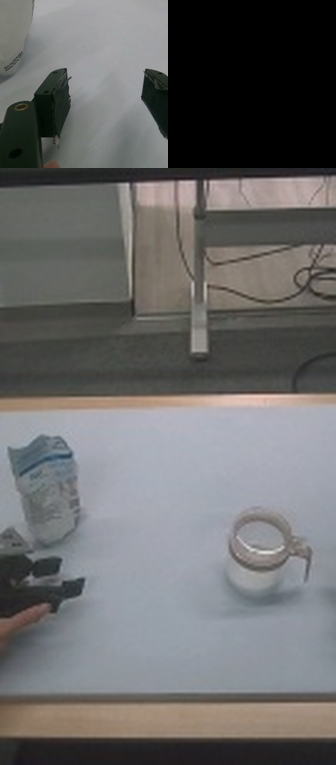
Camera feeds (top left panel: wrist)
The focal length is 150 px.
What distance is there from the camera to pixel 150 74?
9.3 cm

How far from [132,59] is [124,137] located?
0.270 feet

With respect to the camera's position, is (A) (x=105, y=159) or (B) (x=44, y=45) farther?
(B) (x=44, y=45)

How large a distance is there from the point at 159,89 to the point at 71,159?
71 millimetres

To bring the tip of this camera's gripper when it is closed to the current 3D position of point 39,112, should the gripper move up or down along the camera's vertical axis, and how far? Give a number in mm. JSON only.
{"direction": "down", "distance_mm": 19}

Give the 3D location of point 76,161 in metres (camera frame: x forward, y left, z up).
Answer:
(0.101, 0.005, -0.051)

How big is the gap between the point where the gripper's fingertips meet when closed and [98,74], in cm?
3.4

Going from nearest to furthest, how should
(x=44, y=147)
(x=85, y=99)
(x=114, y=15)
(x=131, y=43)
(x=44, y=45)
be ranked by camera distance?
(x=44, y=147), (x=85, y=99), (x=44, y=45), (x=131, y=43), (x=114, y=15)

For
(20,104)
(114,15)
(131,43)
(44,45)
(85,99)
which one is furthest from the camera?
(114,15)

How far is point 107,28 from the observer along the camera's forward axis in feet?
0.575

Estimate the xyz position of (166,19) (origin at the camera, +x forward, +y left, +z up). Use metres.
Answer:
(0.206, -0.117, 0.091)

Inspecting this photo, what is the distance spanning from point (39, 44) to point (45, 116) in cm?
9.2

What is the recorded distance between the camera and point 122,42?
16.8 cm

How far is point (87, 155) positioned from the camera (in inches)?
4.10

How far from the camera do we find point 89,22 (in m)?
0.176

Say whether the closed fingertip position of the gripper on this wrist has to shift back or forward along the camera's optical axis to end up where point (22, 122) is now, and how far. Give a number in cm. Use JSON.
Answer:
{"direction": "back", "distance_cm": 4.2}

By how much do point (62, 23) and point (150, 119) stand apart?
0.132m

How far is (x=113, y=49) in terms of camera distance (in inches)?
6.29

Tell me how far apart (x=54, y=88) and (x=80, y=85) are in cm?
5.3

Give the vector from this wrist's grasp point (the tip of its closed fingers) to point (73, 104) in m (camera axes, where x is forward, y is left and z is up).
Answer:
(0.015, 0.021, -0.020)

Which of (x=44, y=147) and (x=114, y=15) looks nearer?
(x=44, y=147)

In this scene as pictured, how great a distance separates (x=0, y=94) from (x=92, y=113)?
0.233 ft

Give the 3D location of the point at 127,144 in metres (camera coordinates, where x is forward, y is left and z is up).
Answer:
(0.111, -0.033, -0.045)

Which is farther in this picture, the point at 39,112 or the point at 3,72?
the point at 3,72

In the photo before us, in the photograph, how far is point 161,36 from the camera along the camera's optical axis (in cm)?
18.4

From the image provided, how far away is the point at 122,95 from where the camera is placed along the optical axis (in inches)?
5.21

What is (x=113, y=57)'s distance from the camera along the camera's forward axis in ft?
0.504
